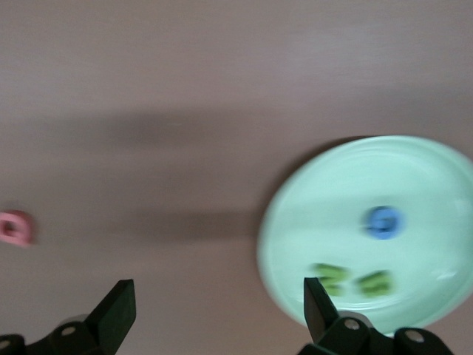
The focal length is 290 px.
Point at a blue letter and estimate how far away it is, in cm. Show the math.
Location: (384, 221)
Opposite edges: (366, 222), (400, 222)
Size in the image = 400 - 366 = 34 px
Actual size ≈ 3.2 cm
Depth = focal length · actual size / size in the image = 290 · 3.2 / 34 = 27.3 cm
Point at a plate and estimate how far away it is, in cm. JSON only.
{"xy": [325, 221], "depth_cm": 26.7}
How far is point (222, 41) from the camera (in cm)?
22.8
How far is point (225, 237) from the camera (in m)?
0.277
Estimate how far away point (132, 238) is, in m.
0.280
